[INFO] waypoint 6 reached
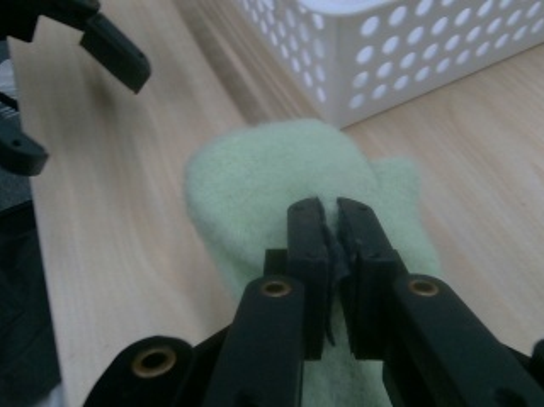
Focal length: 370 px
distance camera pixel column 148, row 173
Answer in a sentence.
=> Looking through the camera, pixel column 148, row 173 is about 21.9 cm away.
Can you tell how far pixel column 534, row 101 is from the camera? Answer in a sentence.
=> Pixel column 534, row 101 has a depth from the camera of 22.1 cm.
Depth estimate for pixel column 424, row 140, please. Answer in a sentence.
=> The camera sees pixel column 424, row 140 at a depth of 21.4 cm.
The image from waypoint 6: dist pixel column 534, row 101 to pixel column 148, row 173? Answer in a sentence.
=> A straight line from pixel column 534, row 101 to pixel column 148, row 173 would be 24.0 cm long.
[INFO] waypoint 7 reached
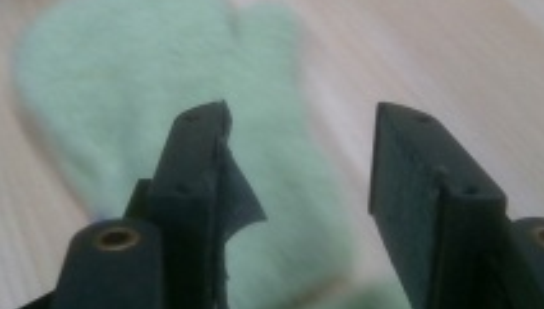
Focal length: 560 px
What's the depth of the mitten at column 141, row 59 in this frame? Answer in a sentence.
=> The distance from the camera to the mitten at column 141, row 59 is 14.3 cm.
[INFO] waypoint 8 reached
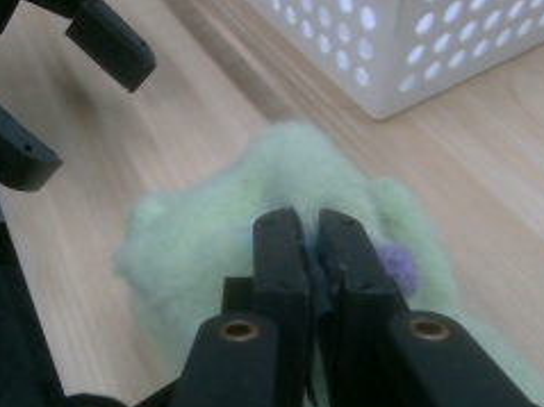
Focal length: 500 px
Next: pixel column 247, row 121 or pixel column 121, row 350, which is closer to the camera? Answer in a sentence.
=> In this photo, of pixel column 247, row 121 and pixel column 121, row 350, the one closer to the camera is pixel column 121, row 350.
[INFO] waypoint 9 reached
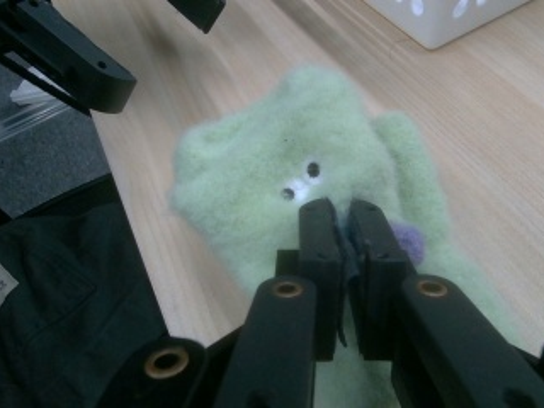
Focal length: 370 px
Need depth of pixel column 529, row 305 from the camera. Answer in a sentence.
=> Along the camera's viewing axis, pixel column 529, row 305 is 12.3 cm out.
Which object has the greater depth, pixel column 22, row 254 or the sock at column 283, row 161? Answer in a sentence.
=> Of pixel column 22, row 254 and the sock at column 283, row 161, the one farther from the camera is pixel column 22, row 254.
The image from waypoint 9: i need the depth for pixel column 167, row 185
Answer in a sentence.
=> The range from the camera to pixel column 167, row 185 is 18.0 cm.
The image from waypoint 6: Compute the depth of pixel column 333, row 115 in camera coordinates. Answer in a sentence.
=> Along the camera's viewing axis, pixel column 333, row 115 is 20.8 cm out.
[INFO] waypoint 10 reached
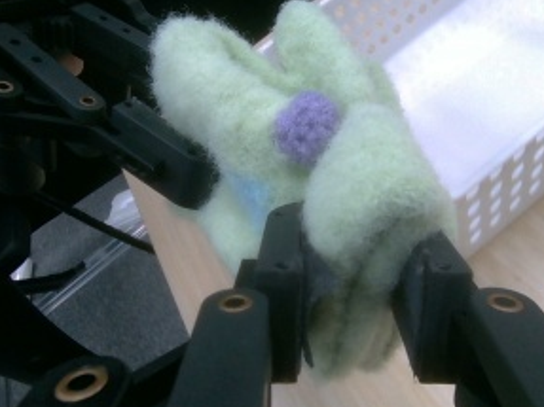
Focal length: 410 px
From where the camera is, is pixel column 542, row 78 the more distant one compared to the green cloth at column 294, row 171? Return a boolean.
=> True
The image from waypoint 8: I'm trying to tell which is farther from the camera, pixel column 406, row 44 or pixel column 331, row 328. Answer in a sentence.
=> Of pixel column 406, row 44 and pixel column 331, row 328, the one with the larger depth is pixel column 406, row 44.
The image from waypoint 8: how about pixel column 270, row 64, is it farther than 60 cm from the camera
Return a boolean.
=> False
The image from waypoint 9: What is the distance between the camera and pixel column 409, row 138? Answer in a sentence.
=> Pixel column 409, row 138 appears at a camera distance of 10.6 cm.
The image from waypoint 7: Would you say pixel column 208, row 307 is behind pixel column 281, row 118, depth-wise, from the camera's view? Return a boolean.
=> False
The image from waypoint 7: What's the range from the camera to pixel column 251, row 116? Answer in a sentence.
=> The camera depth at pixel column 251, row 116 is 14.1 cm.
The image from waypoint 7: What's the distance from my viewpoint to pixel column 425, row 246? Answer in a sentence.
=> Looking through the camera, pixel column 425, row 246 is about 7.9 cm away.
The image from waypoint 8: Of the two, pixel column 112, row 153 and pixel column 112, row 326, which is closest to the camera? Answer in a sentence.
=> Checking pixel column 112, row 153 against pixel column 112, row 326, the one with less depth is pixel column 112, row 326.
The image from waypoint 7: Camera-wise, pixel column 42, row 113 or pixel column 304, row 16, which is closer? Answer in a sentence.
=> Weighing pixel column 42, row 113 against pixel column 304, row 16 for camera distance, the nearer is pixel column 42, row 113.
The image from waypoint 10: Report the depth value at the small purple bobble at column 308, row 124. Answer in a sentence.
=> The z-distance from the camera to the small purple bobble at column 308, row 124 is 8.6 cm.
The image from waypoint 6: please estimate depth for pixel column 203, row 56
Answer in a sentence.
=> The camera sees pixel column 203, row 56 at a depth of 26.9 cm.
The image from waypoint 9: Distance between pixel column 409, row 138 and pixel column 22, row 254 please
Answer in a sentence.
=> A straight line from pixel column 409, row 138 to pixel column 22, row 254 would be 29.3 cm long.
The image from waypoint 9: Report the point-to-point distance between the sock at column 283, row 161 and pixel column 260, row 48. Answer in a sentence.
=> A straight line from the sock at column 283, row 161 to pixel column 260, row 48 would be 14.7 cm long.
